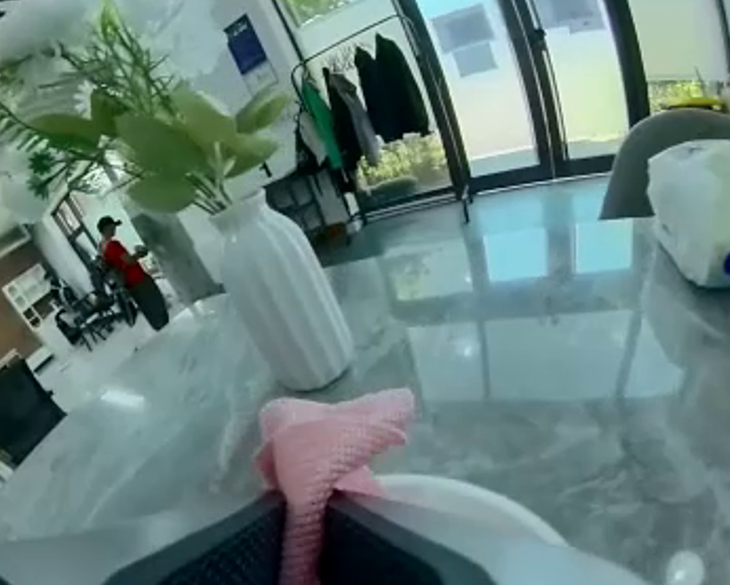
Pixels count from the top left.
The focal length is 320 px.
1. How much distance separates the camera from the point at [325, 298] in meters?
0.19 metres
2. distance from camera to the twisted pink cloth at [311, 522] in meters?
0.08 metres
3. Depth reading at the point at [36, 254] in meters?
3.25 metres
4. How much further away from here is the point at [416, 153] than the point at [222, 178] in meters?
2.66 metres
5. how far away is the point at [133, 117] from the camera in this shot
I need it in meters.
0.12 metres
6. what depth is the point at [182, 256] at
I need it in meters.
3.04 metres
